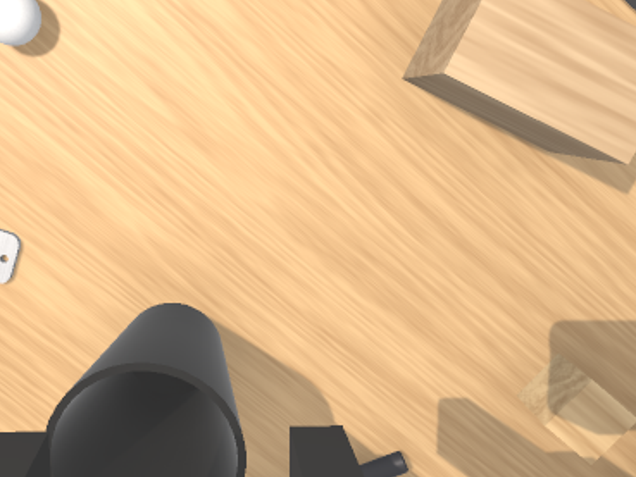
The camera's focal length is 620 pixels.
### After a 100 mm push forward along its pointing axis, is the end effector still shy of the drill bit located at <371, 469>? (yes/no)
Yes

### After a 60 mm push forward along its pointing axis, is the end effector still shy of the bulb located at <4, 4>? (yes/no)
Yes

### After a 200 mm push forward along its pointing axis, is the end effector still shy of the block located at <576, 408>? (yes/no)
No

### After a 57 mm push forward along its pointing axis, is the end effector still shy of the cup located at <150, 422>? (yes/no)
Yes

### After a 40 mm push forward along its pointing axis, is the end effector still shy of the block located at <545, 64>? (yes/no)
Yes

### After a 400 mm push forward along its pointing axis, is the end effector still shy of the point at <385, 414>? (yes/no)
No

